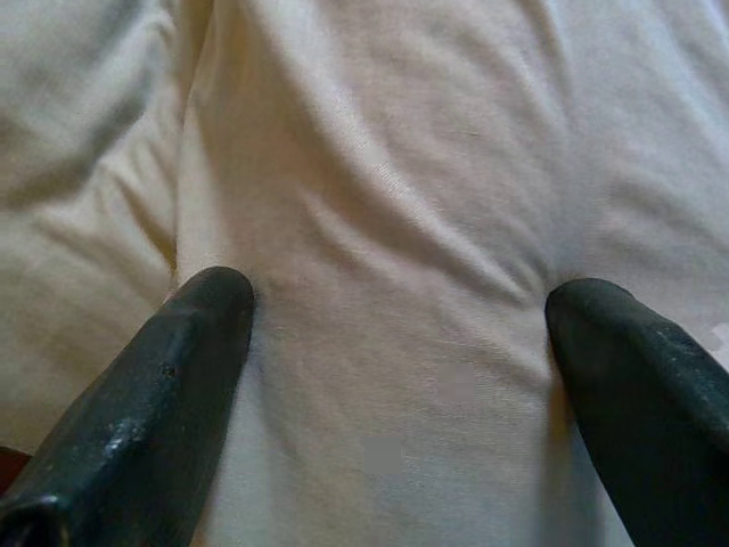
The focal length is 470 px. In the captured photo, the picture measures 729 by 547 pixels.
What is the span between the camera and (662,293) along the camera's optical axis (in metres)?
0.105

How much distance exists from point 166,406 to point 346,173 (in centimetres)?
5.4

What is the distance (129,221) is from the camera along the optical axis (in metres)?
0.135

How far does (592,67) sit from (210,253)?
0.095m

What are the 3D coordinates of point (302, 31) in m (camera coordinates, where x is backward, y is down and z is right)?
(-0.095, -0.050, -0.013)

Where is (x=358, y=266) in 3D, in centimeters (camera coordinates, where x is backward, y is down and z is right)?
(-9.3, -0.1, -0.2)

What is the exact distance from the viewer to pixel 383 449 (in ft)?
0.288

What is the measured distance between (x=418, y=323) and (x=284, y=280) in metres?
0.031

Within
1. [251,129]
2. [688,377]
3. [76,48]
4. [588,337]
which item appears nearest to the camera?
[688,377]

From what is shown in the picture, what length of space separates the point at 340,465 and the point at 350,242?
0.143 feet

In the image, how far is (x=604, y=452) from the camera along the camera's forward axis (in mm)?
78

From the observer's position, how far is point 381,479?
0.087m

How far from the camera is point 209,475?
0.074 meters

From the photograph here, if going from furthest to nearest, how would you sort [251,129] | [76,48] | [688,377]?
1. [76,48]
2. [251,129]
3. [688,377]

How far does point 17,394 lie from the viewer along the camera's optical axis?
0.445 feet

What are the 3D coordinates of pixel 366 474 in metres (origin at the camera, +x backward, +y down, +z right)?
(-0.087, 0.038, 0.000)

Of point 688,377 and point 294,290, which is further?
point 294,290

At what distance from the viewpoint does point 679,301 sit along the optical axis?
0.107m

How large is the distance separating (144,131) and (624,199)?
0.132 meters

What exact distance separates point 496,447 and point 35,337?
0.424 feet

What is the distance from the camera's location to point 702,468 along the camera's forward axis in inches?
2.26

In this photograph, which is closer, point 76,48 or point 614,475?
point 614,475

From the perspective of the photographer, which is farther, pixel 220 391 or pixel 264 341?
pixel 264 341
